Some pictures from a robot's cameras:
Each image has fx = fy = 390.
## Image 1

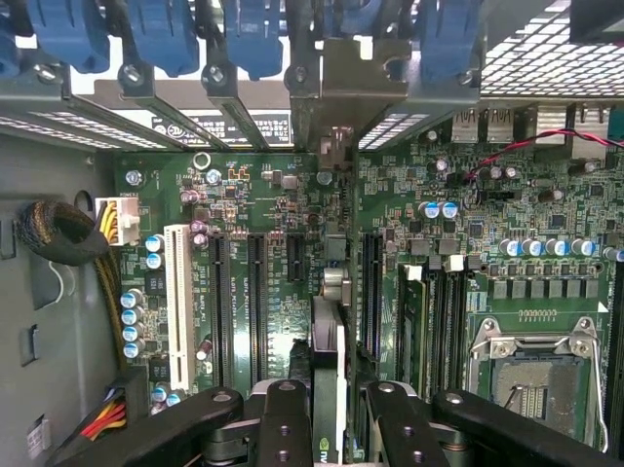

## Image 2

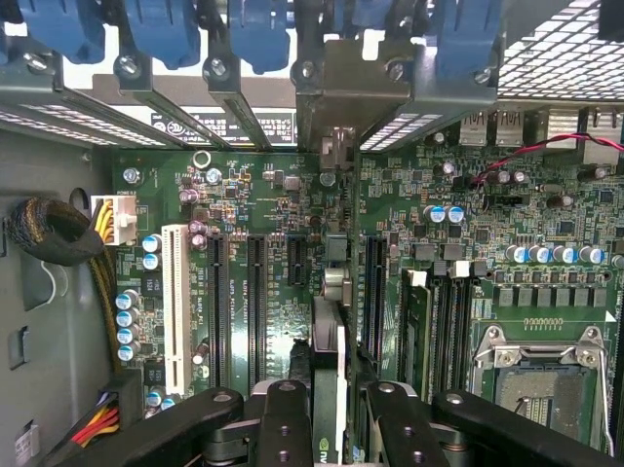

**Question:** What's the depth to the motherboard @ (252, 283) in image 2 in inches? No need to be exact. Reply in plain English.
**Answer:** It's 8 inches away.

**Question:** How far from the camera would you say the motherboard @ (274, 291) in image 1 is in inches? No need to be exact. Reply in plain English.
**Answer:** 8 inches, roughly.

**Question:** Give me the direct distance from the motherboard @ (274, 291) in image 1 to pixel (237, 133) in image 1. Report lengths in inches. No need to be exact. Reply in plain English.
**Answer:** About 3 inches apart.

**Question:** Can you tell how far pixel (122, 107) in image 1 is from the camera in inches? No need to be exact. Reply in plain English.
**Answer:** Looks like 4 inches.

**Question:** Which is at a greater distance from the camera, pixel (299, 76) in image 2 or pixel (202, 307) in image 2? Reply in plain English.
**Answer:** Looks like pixel (202, 307) in image 2.

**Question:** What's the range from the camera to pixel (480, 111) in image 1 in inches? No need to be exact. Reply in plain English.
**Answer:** 7 inches from the camera.

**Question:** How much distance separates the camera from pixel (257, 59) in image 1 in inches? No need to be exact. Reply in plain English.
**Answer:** Maybe 3 inches.

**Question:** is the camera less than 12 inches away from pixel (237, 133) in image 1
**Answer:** Yep.

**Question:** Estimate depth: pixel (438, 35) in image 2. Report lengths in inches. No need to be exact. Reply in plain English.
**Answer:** 3 inches, roughly.

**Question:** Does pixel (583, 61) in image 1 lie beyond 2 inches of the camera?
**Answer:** Yep.

